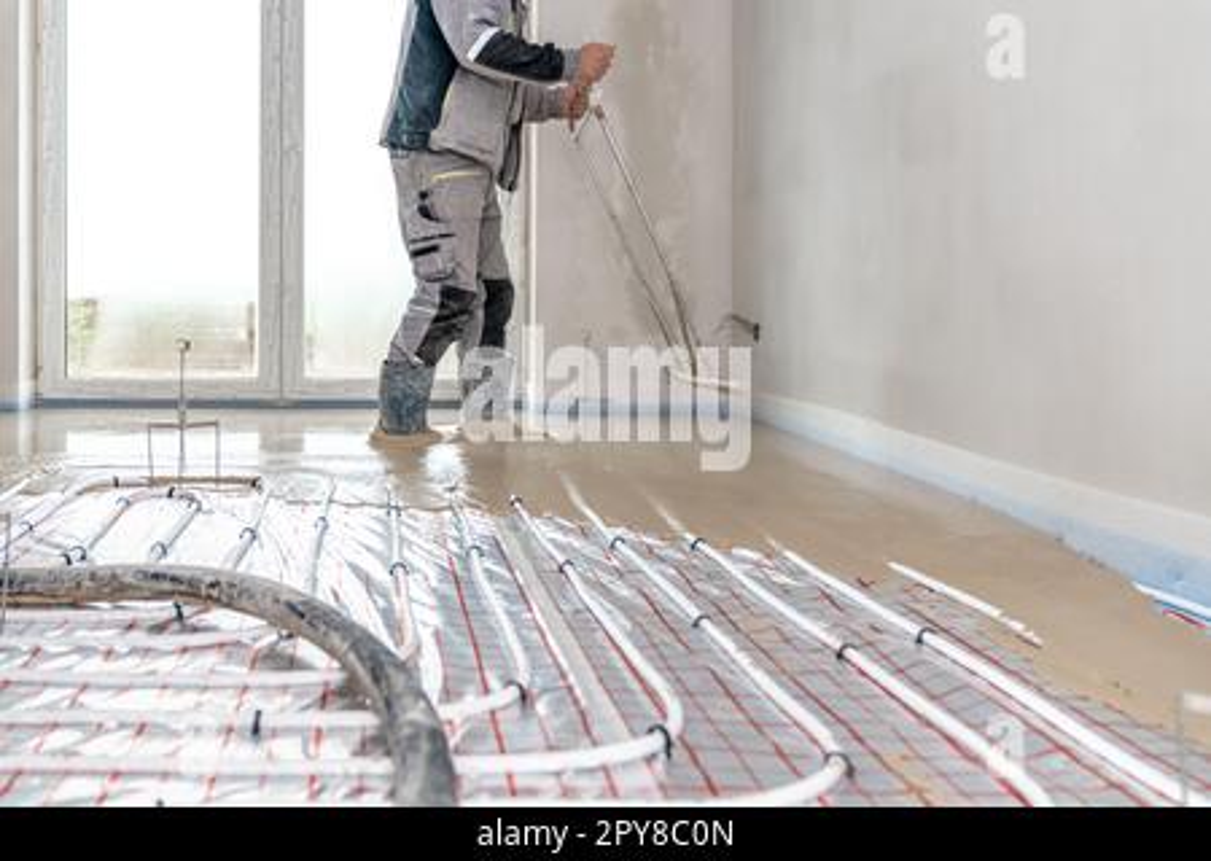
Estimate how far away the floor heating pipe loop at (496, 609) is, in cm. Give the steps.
Opposite edges: (452, 491), (518, 699)
True span: about 31.6 cm
Span in the image = sqrt((518 - 452)^2 + (699 - 491)^2) = 218 px
Focal length: about 1380 px
Depth = focal length * true span / span in the image = 1380 * 31.6 / 218 = 200.0 cm
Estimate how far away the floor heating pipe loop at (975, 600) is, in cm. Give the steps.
Opposite edges: (890, 561), (1043, 641)
True span: about 25.8 cm
Span in the image = sqrt((1043 - 890)^2 + (641 - 561)^2) = 173 px
Depth = focal length * true span / span in the image = 1380 * 25.8 / 173 = 205.8 cm
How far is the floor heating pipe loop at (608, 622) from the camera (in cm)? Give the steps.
Opposite edges: (512, 494), (673, 747)
True span: about 37.8 cm
Span in the image = sqrt((673 - 512)^2 + (747 - 494)^2) = 300 px
Depth = focal length * true span / span in the image = 1380 * 37.8 / 300 = 173.9 cm
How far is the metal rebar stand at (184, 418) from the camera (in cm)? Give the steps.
Opposite edges: (183, 336), (183, 483)
True span: about 35.5 cm
Span in the image = 483 - 336 = 147 px
Depth = focal length * true span / span in the image = 1380 * 35.5 / 147 = 333.3 cm
